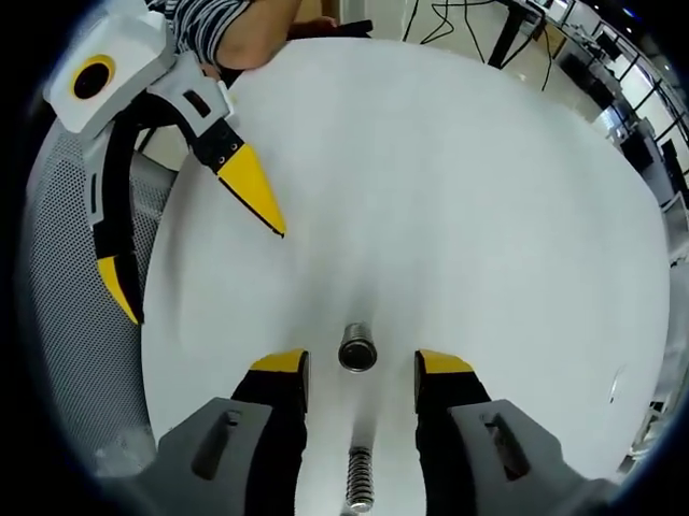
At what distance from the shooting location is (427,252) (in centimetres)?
14.7

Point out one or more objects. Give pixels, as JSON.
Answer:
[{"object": "upright coiled metal spring", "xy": [357, 352]}]

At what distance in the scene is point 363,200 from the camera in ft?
0.51

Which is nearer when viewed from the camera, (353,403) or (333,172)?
(353,403)

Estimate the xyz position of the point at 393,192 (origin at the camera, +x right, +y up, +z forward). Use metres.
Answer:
(0.029, 0.044, 0.158)

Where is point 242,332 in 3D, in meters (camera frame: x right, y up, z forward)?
(-0.075, -0.054, 0.137)

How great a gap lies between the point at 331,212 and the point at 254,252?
0.06 meters

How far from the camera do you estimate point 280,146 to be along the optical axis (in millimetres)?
171

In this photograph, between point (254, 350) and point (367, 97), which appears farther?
point (367, 97)

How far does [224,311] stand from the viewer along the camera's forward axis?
0.14m

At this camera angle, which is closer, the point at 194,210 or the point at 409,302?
the point at 409,302

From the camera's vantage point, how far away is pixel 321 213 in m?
0.15

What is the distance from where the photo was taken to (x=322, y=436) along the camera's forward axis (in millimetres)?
118

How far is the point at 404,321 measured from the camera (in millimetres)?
137

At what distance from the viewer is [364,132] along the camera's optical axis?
0.17 meters

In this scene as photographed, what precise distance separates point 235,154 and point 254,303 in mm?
95

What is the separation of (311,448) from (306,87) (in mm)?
324

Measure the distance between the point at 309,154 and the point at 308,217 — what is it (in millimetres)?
56
